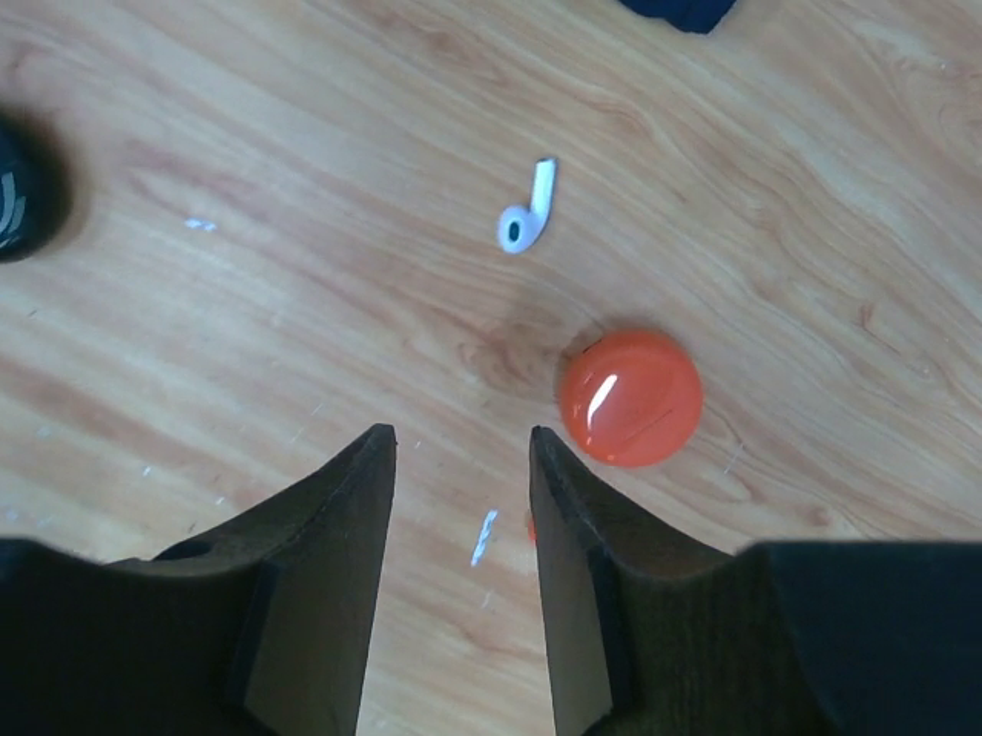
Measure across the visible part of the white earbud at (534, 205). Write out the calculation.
Physical size ~ 3.1 cm
Edge pixels: (504, 248), (556, 174)
Size in the image = sqrt((556 - 504)**2 + (248 - 174)**2) = 90 px
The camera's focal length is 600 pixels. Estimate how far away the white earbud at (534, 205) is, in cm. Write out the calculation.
Distance from the camera = focal length * physical size / size in the image = 600 * 3.1 / 90 = 20.7 cm
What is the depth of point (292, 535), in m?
0.08
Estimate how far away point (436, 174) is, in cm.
19.9
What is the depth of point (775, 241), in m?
0.21
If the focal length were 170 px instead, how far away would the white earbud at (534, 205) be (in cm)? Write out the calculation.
Distance from the camera = focal length * physical size / size in the image = 170 * 3.1 / 90 = 5.9 cm
